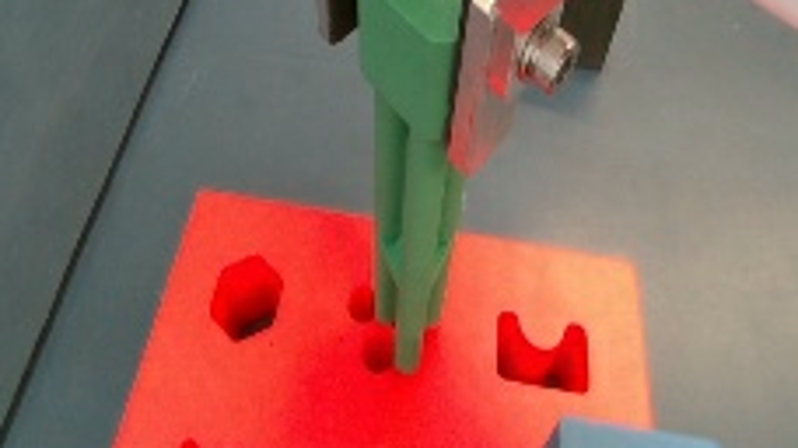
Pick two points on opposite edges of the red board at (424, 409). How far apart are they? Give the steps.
Real size ≈ 23.1 cm
Edges: (127, 409), (649, 409)
Apparent size = 649 − 127 = 522 px
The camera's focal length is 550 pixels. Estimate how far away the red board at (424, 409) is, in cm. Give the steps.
Distance from the camera = focal length × real size ÷ apparent size = 550 × 23.1 ÷ 522 = 24.3 cm
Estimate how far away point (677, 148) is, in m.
0.37
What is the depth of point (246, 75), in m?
0.41
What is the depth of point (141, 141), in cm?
37.9
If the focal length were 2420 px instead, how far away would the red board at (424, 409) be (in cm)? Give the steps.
Distance from the camera = focal length × real size ÷ apparent size = 2420 × 23.1 ÷ 522 = 107.1 cm
